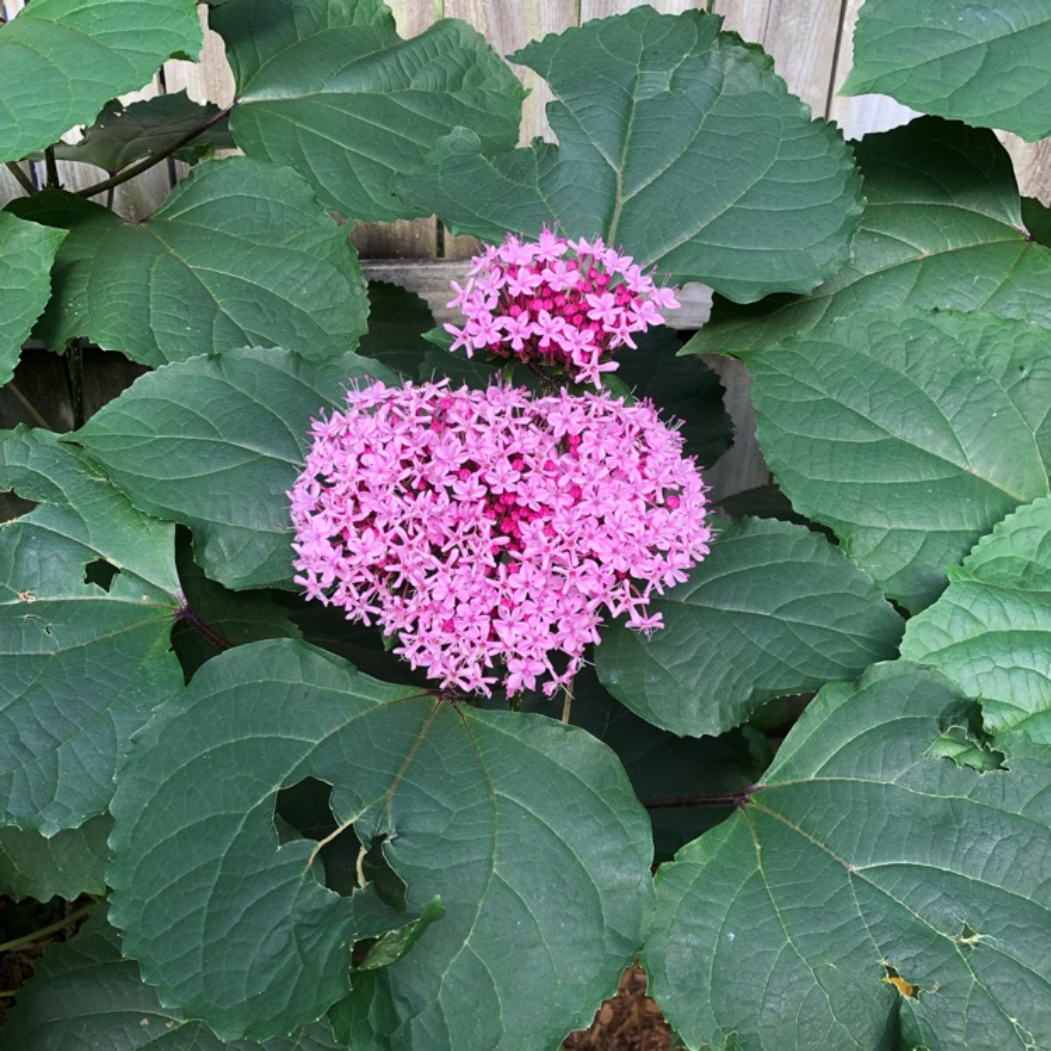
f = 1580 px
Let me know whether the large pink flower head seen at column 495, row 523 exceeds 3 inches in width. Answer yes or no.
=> Yes
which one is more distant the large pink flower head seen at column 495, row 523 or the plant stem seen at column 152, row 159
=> plant stem
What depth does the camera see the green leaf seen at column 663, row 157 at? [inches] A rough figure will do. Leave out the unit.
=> 25
